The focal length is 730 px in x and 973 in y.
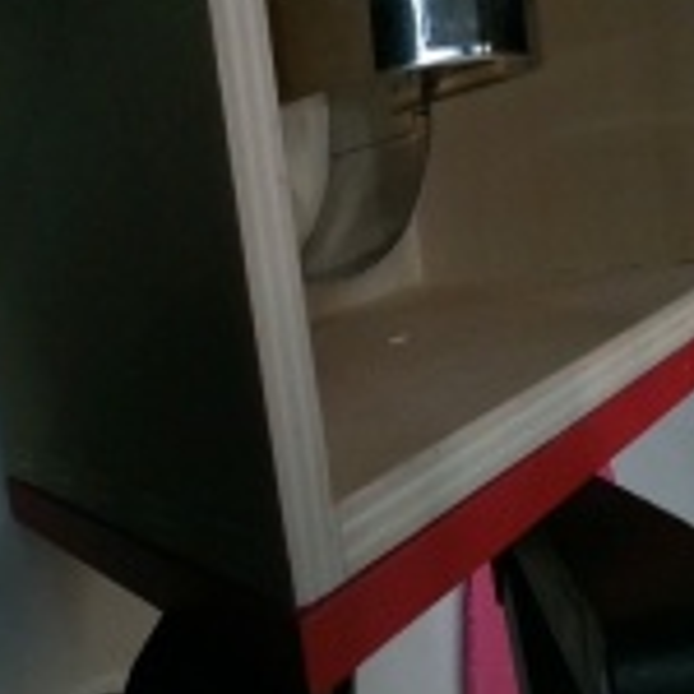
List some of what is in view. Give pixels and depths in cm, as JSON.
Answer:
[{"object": "round metal cutter", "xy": [455, 11], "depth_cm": 12.0}]

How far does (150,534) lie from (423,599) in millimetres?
33

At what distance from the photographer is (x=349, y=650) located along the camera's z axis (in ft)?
0.239

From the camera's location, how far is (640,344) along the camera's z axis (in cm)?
10.7

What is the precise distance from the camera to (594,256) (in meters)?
0.150

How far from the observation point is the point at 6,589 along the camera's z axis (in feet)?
0.421

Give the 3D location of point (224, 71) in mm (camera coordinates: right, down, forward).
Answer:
(-11, -18, 63)

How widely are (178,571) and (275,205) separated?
36 millimetres

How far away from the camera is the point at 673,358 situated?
112mm

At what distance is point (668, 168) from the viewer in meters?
0.137

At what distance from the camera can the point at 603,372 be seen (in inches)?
4.00

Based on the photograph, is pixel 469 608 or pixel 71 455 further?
pixel 469 608

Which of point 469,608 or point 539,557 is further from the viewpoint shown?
point 469,608

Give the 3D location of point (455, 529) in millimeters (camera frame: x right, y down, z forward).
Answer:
(13, 16, 83)

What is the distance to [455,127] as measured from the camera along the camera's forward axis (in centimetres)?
16.9

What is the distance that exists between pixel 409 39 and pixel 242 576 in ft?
0.246

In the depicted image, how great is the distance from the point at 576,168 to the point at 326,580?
105 mm

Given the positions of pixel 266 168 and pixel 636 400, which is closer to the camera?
pixel 266 168
